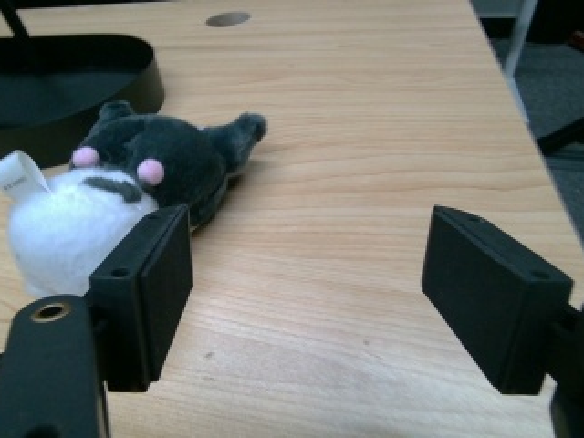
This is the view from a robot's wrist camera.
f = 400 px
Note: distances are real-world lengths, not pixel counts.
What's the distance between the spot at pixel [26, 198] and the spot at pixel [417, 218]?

16.1cm or so.

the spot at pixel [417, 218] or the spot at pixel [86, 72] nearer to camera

The spot at pixel [417, 218] is closer.

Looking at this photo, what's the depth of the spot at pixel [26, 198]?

It's about 13.6cm away.

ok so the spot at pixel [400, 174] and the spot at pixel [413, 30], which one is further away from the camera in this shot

Probably the spot at pixel [413, 30].

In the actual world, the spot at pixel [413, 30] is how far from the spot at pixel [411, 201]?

That's roughly 23.5cm.

